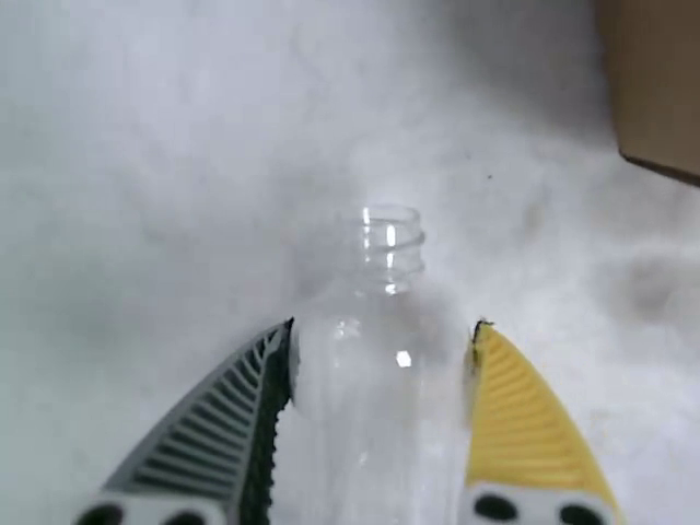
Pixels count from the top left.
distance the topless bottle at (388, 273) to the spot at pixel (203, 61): 6.7 cm
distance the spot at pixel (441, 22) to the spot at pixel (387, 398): 9.3 cm
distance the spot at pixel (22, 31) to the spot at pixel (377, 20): 8.4 cm
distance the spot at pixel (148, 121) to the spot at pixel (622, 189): 11.7 cm
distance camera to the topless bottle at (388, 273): 12.5 cm
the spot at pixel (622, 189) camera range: 12.0 cm
